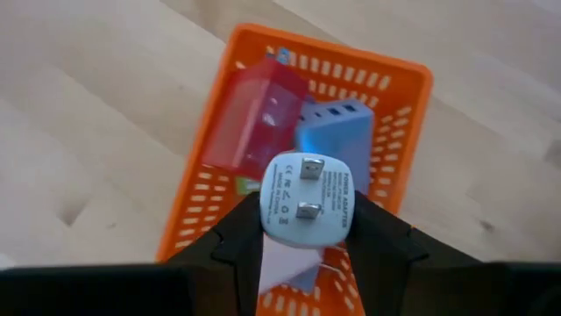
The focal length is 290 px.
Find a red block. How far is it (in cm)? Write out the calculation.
Pixel: (259, 114)
Edges: (237, 174), (281, 63)
Size in pixels = √((281 - 237)² + (174 - 63)²) = 119 px
Real size ≈ 5.8 cm
Distance = focal length · real size / size in pixels = 290 · 5.8 / 119 = 14.1 cm
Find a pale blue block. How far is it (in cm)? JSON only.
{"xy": [337, 132], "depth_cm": 15.2}
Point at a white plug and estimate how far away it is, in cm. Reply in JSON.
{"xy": [308, 197], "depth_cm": 9.0}
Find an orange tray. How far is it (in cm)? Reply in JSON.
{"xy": [399, 106], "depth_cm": 17.0}
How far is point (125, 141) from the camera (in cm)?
22.2
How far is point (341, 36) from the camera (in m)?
0.213
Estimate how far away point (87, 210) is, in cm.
21.9
